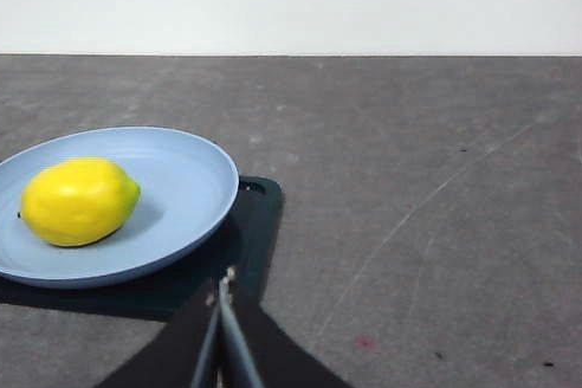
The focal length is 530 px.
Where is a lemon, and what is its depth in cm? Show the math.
Pixel: (81, 198)
Edge pixels: (38, 234), (119, 165)
Apparent size = √((119 - 38)² + (234 - 165)²) = 106 px
Physical size ≈ 6.9 cm
Distance from the camera = focal length · physical size / apparent size = 530 · 6.9 / 106 = 34.5 cm
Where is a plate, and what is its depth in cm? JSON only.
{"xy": [188, 179], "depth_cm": 42.3}
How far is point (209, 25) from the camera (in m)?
0.756
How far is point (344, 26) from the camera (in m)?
0.723
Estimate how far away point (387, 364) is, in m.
0.278
